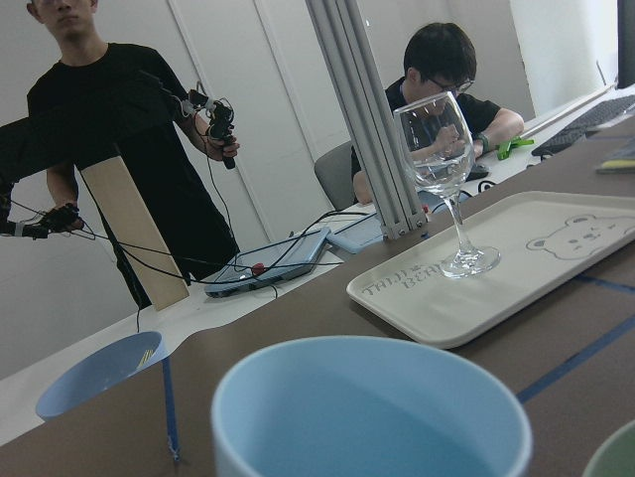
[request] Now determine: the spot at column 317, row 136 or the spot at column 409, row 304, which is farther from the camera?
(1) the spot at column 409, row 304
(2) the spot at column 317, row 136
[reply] 2
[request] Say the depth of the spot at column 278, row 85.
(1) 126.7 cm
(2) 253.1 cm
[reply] 2
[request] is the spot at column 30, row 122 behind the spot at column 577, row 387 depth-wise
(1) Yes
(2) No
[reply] 1
